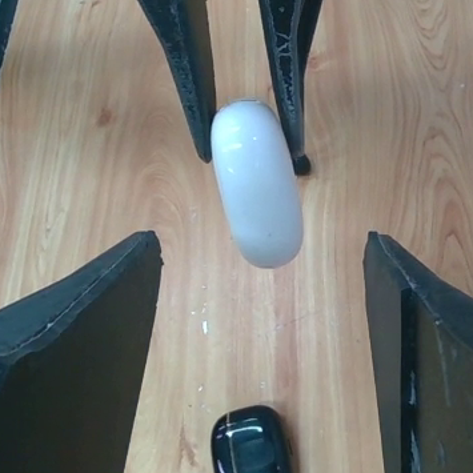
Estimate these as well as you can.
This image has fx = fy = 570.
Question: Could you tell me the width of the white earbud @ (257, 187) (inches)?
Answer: 0.9 inches

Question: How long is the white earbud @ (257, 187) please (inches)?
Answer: 2.0 inches

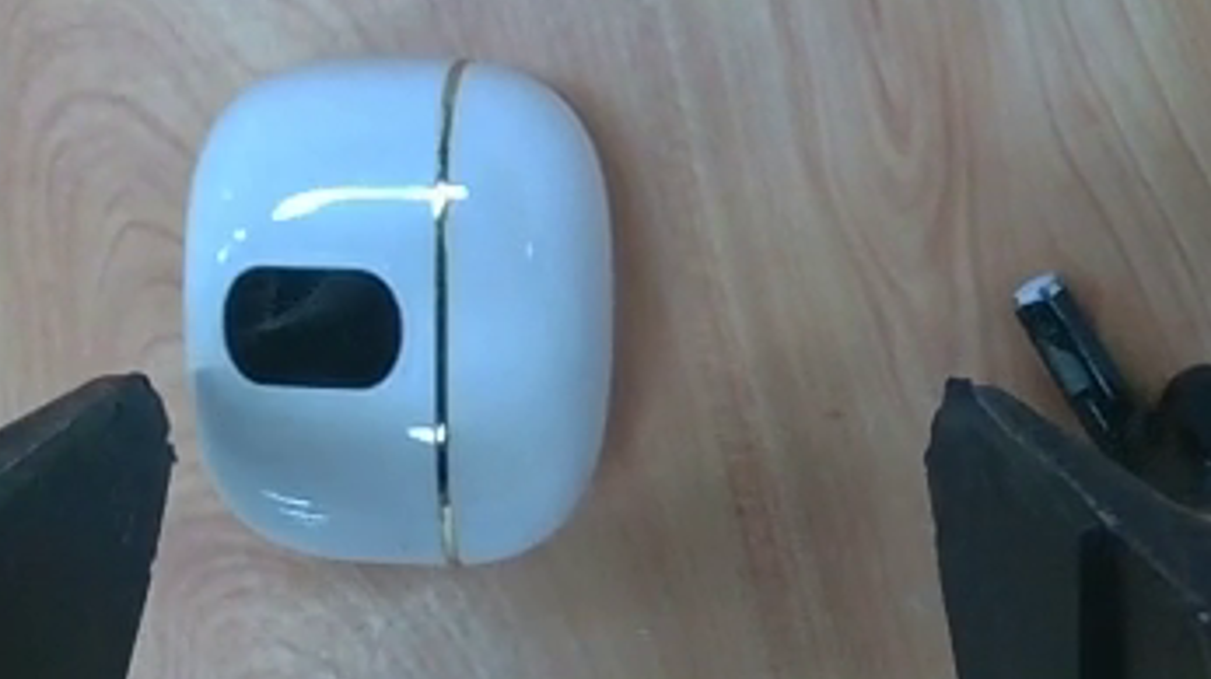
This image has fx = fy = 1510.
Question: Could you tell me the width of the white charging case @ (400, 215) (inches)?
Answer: 1.7 inches

